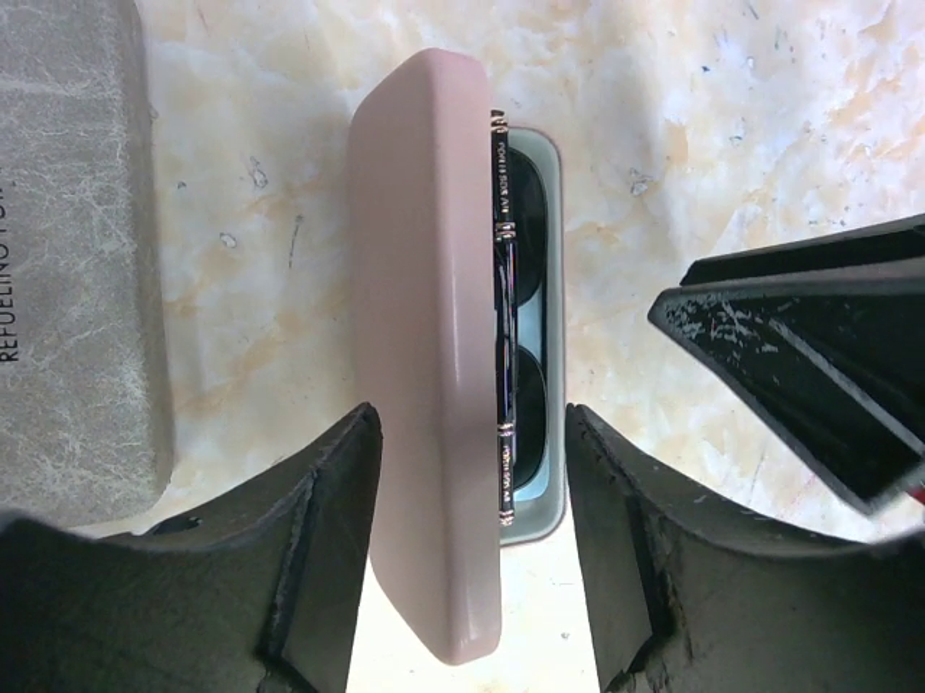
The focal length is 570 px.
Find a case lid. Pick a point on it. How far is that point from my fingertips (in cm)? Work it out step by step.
Where the fingertips would meet: at (473, 420), depth ~ 14.9 cm
Case lid: at (419, 159), depth ~ 13.7 cm
Ahead = object depth - fingertip depth = 13.7 - 14.9 = -1.2 cm
Right of the fingertips ~ -1.3 cm
Down from the fingertips ~ -6.5 cm
Distance = sqrt(ahead**2 + right**2 + down**2) = sqrt((-1.2)**2 + (-1.3)**2 + (-6.5)**2) = 6.7 cm
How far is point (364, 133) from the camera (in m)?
0.17
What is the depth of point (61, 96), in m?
0.15
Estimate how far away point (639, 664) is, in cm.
8.3
